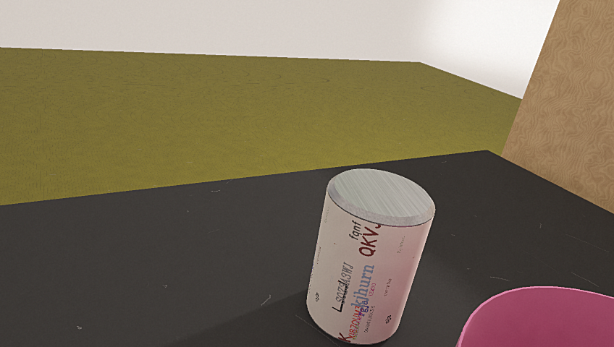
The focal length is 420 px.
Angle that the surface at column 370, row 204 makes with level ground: 0°
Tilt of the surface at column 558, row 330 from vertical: 0°
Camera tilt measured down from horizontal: 26°
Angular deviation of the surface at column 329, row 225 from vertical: 0°
